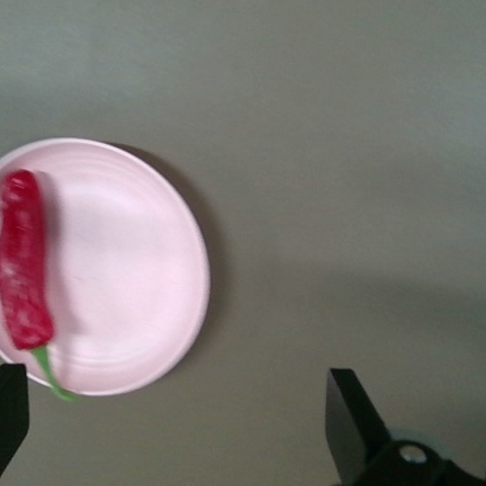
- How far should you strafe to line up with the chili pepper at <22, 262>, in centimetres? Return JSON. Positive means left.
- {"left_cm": 12.8}
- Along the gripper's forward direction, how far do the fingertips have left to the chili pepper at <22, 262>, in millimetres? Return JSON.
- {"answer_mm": 209}
